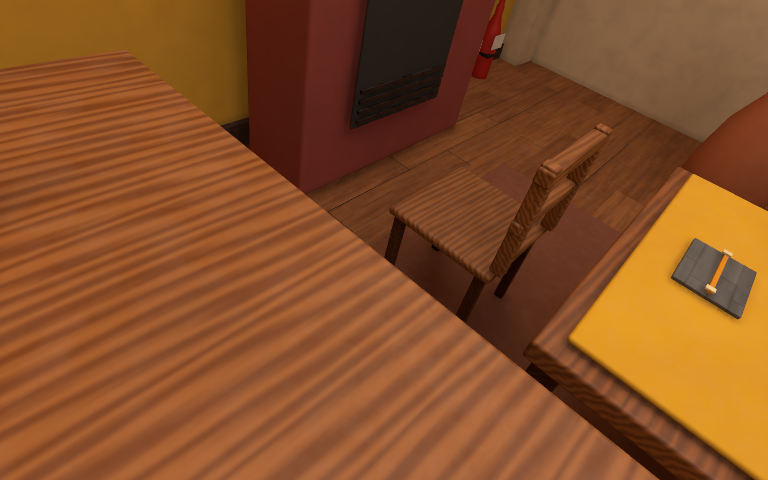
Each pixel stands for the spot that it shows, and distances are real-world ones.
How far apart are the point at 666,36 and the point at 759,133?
1.502m

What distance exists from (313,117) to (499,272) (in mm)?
1069

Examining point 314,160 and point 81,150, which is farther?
point 314,160

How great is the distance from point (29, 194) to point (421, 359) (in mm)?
495

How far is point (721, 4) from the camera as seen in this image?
10.392 feet

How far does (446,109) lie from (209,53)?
1408 mm

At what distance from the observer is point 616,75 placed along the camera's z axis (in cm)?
380.1

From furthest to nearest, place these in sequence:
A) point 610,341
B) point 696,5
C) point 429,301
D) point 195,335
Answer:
point 696,5 > point 610,341 > point 429,301 > point 195,335

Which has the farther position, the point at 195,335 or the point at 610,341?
the point at 610,341

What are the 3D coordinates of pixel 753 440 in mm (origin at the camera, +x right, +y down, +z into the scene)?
(662, 359, 809)

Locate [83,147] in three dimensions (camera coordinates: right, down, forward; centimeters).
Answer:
(-40.7, -12.5, 61.1)

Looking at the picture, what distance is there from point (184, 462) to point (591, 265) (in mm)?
2234

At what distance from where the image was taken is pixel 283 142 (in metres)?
2.112

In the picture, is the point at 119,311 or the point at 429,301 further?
the point at 429,301

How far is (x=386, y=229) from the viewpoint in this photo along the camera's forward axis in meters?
2.182

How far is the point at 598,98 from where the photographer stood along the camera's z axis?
386.6 cm

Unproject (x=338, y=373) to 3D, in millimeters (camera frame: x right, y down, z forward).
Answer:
(-44, 130, 440)

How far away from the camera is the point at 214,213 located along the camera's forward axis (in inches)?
22.27

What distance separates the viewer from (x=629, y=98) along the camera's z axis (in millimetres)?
3808

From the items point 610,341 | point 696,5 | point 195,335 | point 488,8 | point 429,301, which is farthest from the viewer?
point 696,5

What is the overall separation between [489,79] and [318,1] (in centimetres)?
243.0

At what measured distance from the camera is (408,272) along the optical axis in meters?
1.991

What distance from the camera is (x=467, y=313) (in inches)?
62.69
